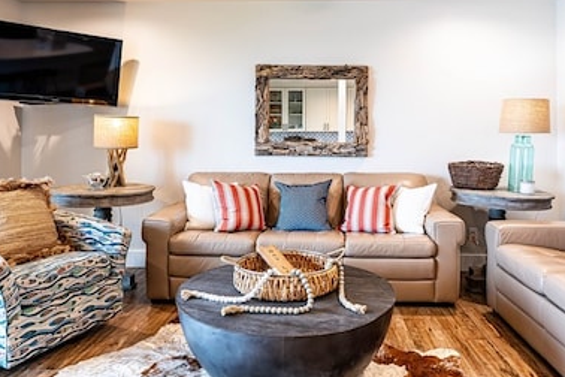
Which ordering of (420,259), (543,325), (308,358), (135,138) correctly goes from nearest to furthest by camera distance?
(308,358) < (543,325) < (420,259) < (135,138)

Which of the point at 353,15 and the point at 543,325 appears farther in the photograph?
the point at 353,15

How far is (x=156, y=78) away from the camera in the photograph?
13.1 feet

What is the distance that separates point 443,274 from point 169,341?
73.6 inches

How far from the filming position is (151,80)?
3.98m

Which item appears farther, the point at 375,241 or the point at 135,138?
the point at 135,138

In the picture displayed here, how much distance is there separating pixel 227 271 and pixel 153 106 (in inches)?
86.4

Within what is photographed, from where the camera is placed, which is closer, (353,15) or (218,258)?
(218,258)

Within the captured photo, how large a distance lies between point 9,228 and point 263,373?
1.76 meters

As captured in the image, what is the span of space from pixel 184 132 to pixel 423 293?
8.18 feet

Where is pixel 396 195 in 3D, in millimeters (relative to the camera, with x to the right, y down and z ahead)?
(935, 46, 3410)

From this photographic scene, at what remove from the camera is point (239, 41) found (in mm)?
3886

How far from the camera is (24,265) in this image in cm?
247

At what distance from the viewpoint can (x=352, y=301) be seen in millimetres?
1952

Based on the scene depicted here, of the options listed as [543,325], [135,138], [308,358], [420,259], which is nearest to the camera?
[308,358]

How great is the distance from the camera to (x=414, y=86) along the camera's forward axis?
3781mm

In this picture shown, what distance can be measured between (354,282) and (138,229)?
2.60 m

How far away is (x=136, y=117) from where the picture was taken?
3.67 metres

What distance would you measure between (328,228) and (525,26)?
2.57 meters

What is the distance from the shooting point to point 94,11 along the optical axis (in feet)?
12.9

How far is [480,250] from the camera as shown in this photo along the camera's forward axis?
3.81 m

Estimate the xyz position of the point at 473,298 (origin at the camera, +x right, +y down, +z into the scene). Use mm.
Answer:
(1500, 851, 3319)

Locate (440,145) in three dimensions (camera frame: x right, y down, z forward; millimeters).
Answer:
(1453, -397, 3800)
